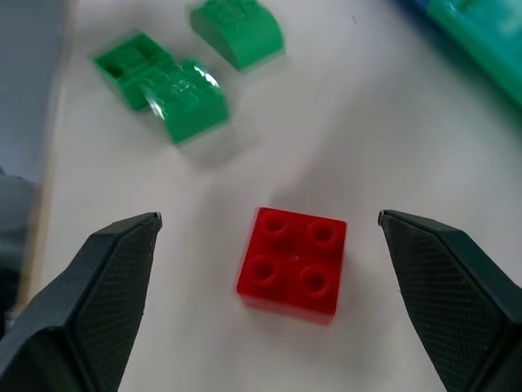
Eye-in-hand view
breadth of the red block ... 3.0 centimetres
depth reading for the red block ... 10.1 centimetres
